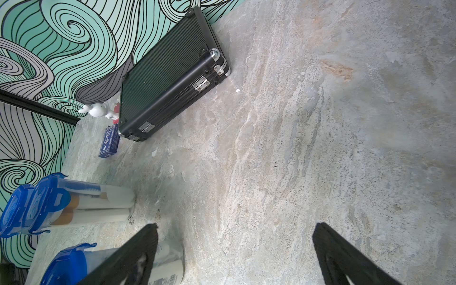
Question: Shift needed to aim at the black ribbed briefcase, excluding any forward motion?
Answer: Left by 103 millimeters, up by 68 millimeters

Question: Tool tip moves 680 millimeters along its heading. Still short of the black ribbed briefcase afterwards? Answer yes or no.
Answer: No

